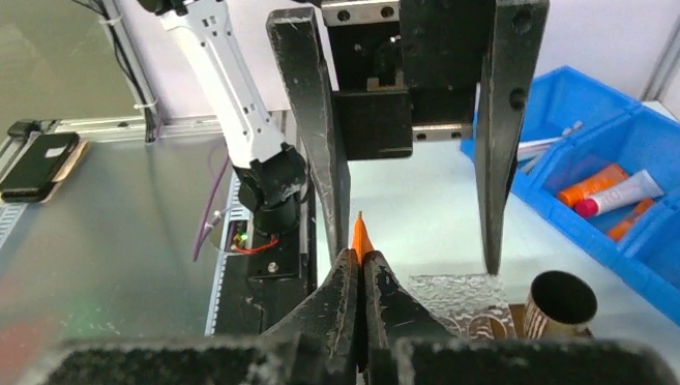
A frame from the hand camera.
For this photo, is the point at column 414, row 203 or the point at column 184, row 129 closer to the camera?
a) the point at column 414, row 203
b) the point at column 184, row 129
a
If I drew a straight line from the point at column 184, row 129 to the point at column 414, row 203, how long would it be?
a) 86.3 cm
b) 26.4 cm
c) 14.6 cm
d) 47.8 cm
d
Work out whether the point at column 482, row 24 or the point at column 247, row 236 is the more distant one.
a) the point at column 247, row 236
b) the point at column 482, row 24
a
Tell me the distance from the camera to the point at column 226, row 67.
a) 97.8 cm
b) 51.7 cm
b
